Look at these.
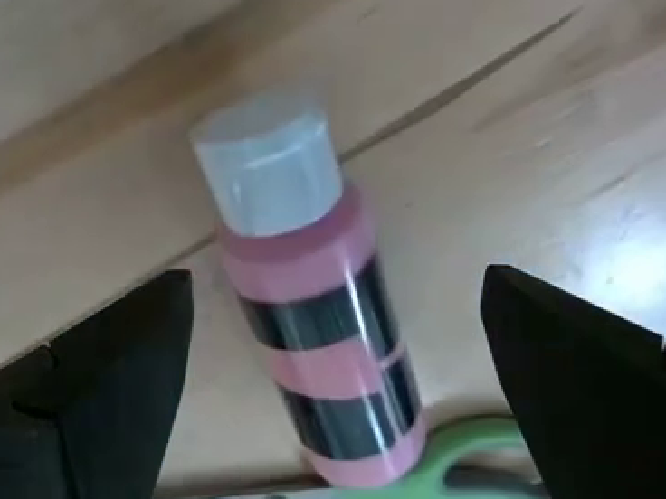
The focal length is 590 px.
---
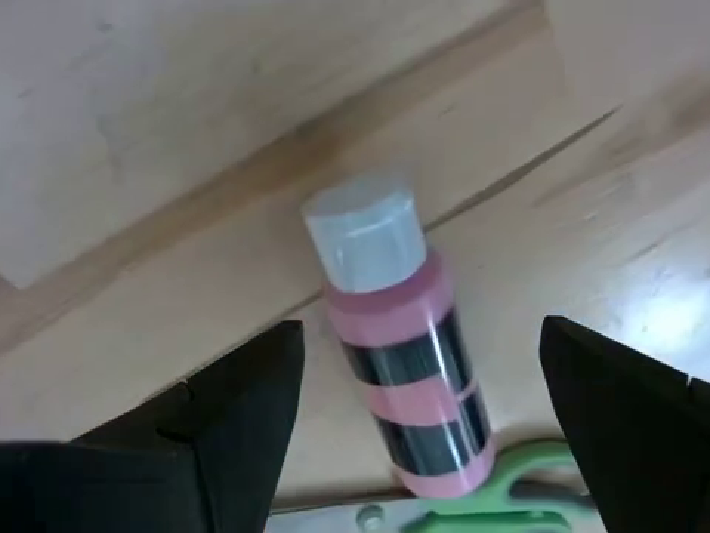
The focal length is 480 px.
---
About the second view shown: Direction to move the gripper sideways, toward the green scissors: right.
